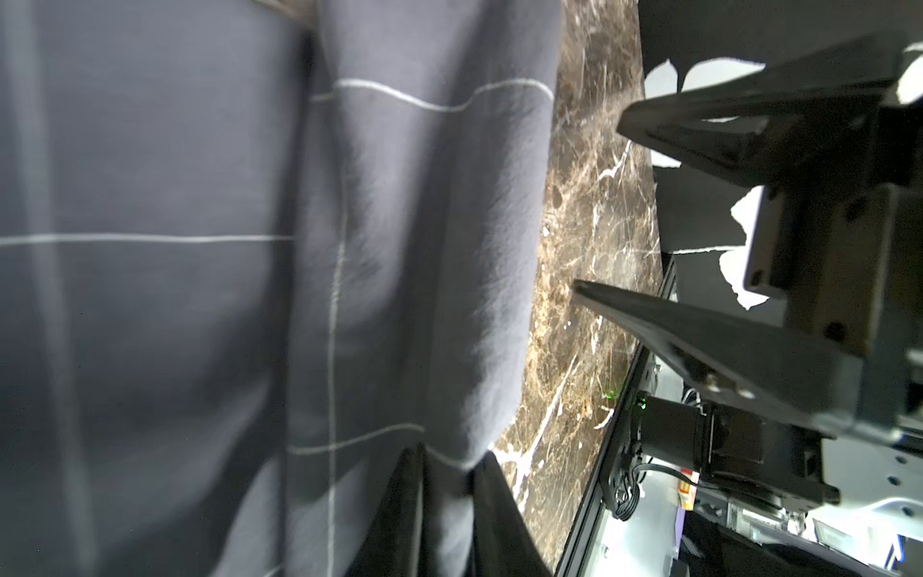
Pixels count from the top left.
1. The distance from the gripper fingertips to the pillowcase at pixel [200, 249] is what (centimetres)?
~8.8 cm.
